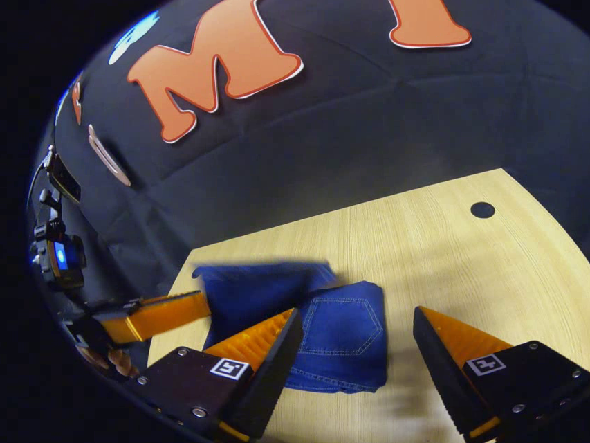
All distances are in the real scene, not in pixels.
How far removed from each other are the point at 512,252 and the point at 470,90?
0.352 m

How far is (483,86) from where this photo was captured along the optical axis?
0.741 feet

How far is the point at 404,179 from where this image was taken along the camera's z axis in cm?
44.8

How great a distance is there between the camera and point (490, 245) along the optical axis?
10.00 inches

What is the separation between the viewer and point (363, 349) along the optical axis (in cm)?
23.7

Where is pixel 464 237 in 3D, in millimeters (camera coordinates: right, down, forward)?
(287, 34, 297)

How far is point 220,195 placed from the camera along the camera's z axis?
1.837ft

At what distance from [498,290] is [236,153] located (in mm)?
557

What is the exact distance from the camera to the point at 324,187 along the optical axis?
1.638ft

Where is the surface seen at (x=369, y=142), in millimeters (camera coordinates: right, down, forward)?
(139, -178, 390)

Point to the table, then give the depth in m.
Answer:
(461,270), 0.261 m

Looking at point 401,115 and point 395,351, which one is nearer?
point 395,351

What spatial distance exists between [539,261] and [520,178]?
0.360 m

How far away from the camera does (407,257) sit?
34.5 centimetres

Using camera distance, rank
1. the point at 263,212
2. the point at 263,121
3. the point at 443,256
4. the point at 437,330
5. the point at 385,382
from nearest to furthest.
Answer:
the point at 437,330
the point at 385,382
the point at 443,256
the point at 263,121
the point at 263,212

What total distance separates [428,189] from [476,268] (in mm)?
259

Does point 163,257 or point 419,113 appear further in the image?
point 163,257

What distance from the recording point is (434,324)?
0.100m
